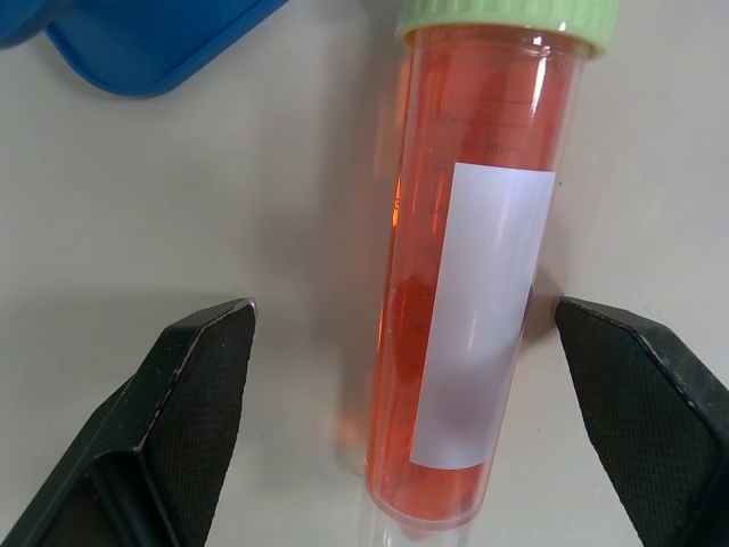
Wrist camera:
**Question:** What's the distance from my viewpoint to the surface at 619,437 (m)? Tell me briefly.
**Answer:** 0.076 m or so.

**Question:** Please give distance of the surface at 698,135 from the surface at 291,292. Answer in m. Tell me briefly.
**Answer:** Best guess: 0.095 m.

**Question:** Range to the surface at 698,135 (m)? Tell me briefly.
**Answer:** About 0.093 m from the camera.

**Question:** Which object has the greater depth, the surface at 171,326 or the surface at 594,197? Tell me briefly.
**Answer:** The surface at 594,197, by depth.

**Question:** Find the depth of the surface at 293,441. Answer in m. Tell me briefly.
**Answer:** 0.121 m from the camera.

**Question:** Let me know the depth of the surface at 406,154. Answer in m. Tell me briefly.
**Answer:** 0.083 m or so.

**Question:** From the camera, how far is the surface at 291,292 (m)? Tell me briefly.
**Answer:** That's 0.109 m.

